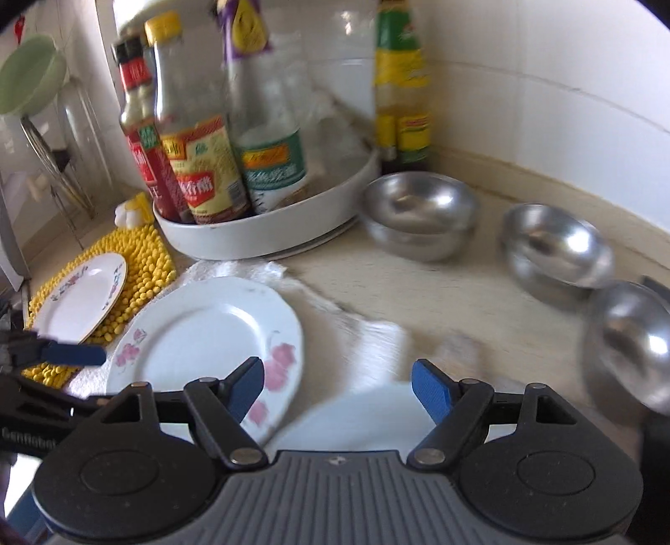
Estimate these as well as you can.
* **the point at (x=450, y=172) distance from lens:** 38 cm
* **the point at (x=513, y=107) distance from lens:** 28 cm
* **the point at (x=529, y=367) distance from lens:** 19 cm
* **the point at (x=568, y=330) distance from lens:** 20 cm
* **the point at (x=208, y=383) distance from lens:** 9 cm
* **the point at (x=153, y=81) distance from lens:** 21 cm
* **depth of the point at (x=119, y=288):** 27 cm
* **the point at (x=568, y=330)–the point at (x=208, y=383) distance:** 26 cm
